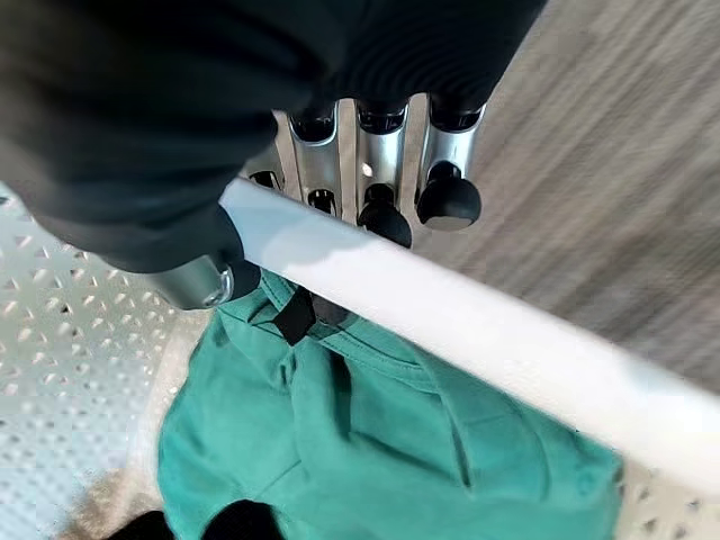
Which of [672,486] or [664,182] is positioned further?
[664,182]

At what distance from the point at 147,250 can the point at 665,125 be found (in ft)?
0.831

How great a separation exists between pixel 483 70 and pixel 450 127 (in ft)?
0.112

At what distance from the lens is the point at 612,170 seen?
0.199 metres

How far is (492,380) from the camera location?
0.273ft

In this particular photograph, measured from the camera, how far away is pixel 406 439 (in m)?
0.138

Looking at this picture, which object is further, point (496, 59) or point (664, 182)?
point (664, 182)

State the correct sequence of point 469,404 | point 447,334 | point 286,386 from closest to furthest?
point 447,334 → point 469,404 → point 286,386

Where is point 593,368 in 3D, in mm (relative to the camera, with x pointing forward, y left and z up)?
(83, -58, -19)

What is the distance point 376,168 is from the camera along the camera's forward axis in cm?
13.2

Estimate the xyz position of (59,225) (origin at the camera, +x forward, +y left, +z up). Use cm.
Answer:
(6.1, 4.9, 1.0)

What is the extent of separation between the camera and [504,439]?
12.7 cm

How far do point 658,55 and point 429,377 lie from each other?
0.679 ft

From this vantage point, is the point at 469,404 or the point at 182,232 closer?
the point at 182,232

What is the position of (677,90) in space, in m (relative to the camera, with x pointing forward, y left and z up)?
(0.182, -0.174, 0.102)

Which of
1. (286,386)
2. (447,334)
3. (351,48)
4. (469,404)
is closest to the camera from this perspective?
(351,48)

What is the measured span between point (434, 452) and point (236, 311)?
0.106 m

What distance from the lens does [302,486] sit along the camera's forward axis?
0.164m

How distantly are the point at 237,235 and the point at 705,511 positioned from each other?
0.722 ft

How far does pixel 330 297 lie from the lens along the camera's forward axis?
92 millimetres

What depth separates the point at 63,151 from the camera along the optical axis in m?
0.046

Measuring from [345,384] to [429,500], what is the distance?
55 mm

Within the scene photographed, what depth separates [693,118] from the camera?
184 mm
